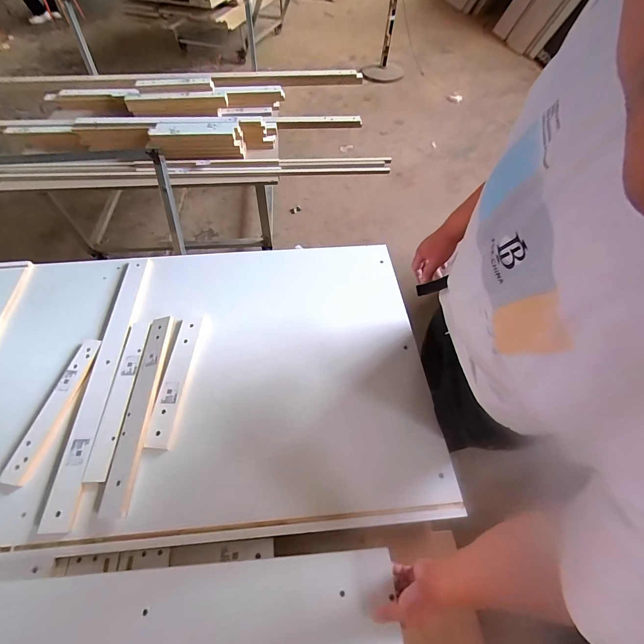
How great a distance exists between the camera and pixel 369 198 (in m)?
2.213

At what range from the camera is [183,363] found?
833 mm

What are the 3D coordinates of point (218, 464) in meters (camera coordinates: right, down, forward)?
(-0.241, 0.330, 0.746)

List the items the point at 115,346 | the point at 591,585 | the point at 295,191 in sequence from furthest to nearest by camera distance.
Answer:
the point at 295,191
the point at 115,346
the point at 591,585

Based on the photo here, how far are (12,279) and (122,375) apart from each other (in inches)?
23.41

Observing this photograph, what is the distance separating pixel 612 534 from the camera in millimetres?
254

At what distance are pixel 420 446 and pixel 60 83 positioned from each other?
2.357 meters

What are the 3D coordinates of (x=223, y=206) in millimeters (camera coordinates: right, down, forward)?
(-659, -777, 2073)

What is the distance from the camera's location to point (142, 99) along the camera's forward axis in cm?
138.3

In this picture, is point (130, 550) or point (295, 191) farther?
point (295, 191)

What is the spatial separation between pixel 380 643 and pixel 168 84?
6.847 feet

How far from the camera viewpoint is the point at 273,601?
0.589 metres

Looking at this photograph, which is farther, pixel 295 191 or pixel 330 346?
pixel 295 191

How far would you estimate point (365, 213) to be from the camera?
2216mm

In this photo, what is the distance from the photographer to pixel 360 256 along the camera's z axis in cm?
107.0

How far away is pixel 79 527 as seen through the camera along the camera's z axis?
641 mm

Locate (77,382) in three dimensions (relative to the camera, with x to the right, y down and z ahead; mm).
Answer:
(-617, 150, 783)

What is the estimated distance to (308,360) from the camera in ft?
3.088

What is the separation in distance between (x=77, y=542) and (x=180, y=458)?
230mm

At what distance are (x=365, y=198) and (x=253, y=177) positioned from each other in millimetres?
1093

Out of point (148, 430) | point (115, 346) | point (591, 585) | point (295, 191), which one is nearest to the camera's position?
point (591, 585)

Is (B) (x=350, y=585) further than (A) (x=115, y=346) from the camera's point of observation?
No

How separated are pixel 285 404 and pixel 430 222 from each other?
1819mm
